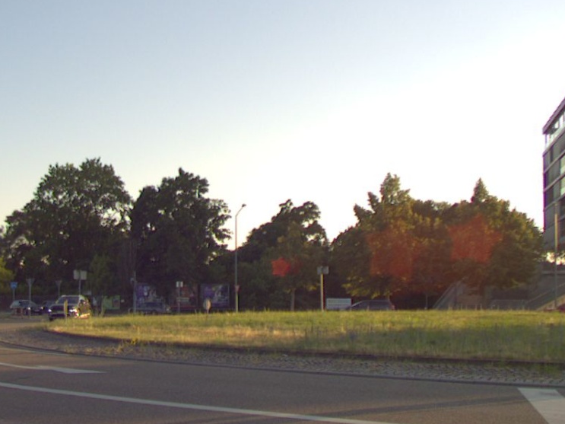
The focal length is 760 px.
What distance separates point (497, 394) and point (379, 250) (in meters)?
64.5

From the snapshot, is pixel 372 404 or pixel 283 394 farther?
pixel 283 394

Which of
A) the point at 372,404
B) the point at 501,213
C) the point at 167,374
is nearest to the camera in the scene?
the point at 372,404

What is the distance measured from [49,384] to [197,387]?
2370mm

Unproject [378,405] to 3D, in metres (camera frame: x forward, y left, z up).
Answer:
(9.61, -1.16, -2.33)

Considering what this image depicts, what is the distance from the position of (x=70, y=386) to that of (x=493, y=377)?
6580 millimetres

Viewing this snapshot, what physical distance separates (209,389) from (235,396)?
0.82 meters

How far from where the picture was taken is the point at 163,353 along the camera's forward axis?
53.5 ft

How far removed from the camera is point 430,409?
9.52m

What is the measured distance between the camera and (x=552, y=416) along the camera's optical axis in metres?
9.09

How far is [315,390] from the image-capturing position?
430 inches

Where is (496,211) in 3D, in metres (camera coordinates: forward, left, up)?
(74.36, -19.06, -0.14)

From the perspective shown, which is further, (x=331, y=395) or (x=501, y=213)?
(x=501, y=213)

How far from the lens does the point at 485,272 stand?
2822 inches

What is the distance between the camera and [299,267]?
73.1 m

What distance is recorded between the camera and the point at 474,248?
2916 inches

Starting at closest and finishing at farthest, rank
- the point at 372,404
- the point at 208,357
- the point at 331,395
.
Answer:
the point at 372,404, the point at 331,395, the point at 208,357

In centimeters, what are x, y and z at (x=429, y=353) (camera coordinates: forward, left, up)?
(1482, -270, -261)

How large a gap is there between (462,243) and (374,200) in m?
8.84

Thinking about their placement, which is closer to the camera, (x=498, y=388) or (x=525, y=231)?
(x=498, y=388)

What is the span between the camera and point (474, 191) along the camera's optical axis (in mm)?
76598

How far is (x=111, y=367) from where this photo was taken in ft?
46.8

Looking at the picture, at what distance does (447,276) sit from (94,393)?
67143 mm
